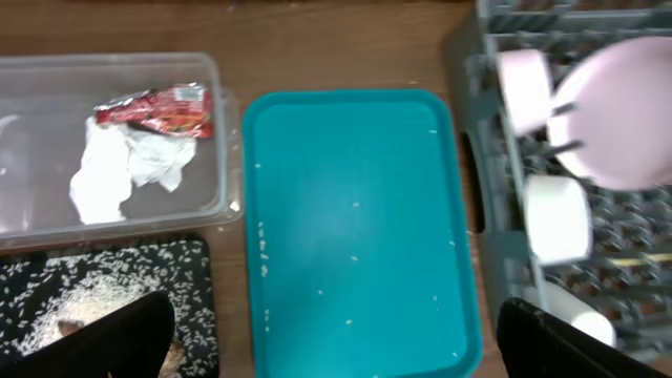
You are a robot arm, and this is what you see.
The forward distance from the fingertips along the gripper's axis to the red wrapper is 37 centimeters.
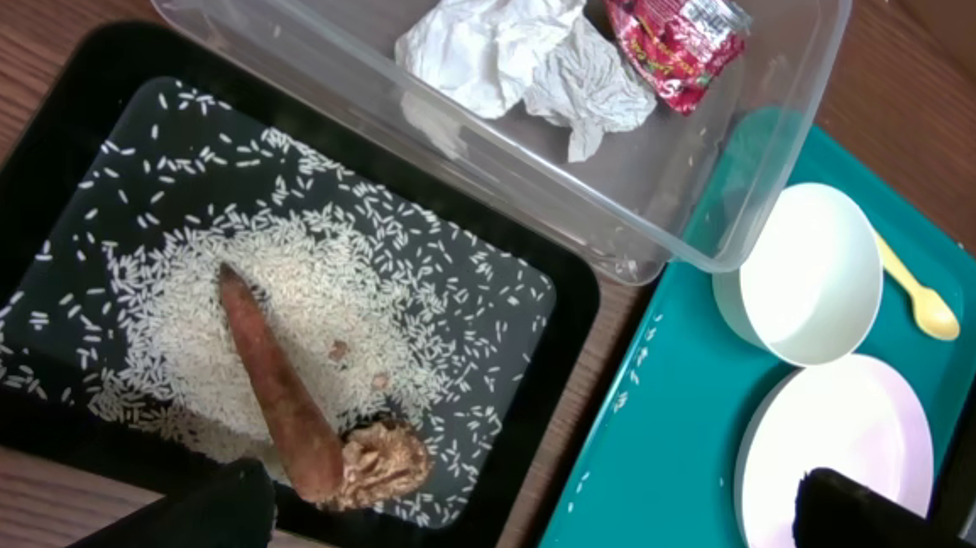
The forward distance from the fingertips along the gripper's axis to the teal tray @ (641, 538) is 19 centimeters.
